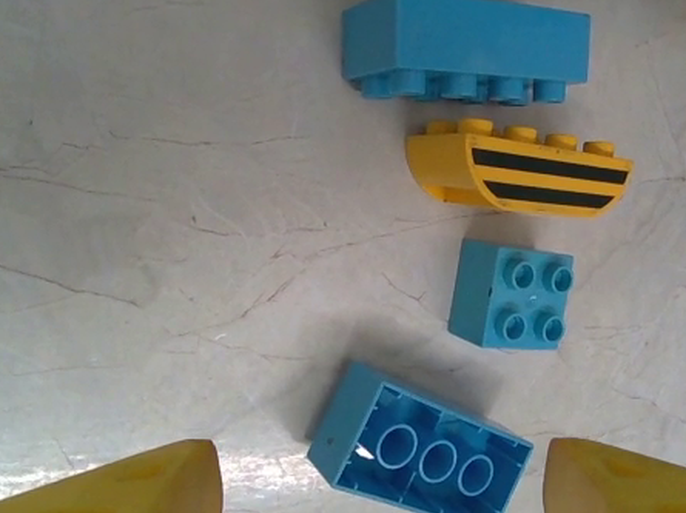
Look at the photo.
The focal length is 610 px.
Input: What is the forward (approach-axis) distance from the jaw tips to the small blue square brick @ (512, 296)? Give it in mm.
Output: about 92 mm
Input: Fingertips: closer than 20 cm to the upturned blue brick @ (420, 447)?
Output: yes
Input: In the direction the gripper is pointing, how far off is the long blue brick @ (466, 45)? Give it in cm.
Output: about 9.1 cm
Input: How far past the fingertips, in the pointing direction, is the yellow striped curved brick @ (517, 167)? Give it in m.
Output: about 0.089 m
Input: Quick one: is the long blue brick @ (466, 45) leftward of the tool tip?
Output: no
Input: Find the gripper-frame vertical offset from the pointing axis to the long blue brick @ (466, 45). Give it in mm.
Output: 50 mm up
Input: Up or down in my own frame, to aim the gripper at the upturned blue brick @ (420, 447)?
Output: down
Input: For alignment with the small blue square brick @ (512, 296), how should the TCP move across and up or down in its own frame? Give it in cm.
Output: 4.1 cm right, 2.4 cm down
